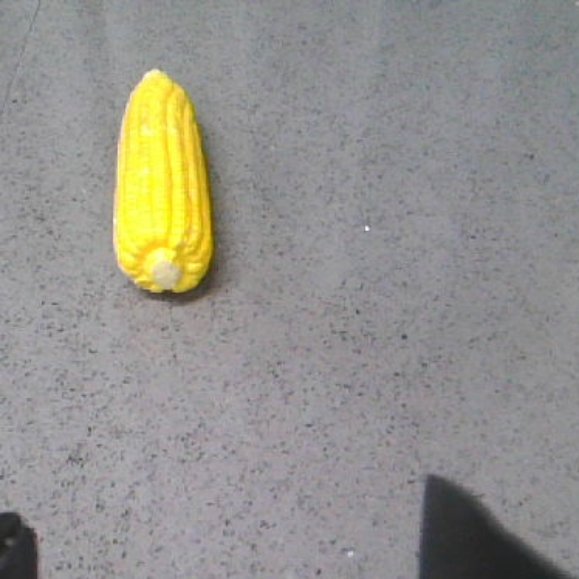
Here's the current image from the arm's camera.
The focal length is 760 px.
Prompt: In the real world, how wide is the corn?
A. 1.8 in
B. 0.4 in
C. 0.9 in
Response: A

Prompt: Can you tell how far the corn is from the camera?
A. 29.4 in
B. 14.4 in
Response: B

